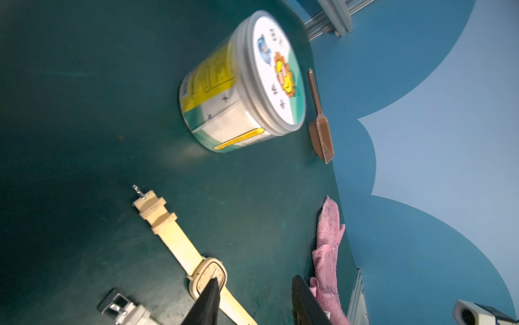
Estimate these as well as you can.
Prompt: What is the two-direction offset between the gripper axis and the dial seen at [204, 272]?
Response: Shift 0.046 m to the left and 0.055 m down.

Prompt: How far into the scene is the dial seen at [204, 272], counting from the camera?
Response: Depth: 0.162 m.

